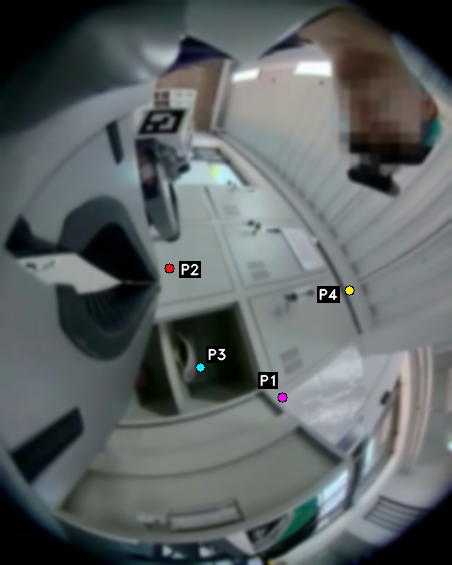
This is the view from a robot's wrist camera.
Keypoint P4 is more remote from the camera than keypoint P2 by 72.2 cm.
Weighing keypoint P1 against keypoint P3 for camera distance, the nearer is keypoint P1.
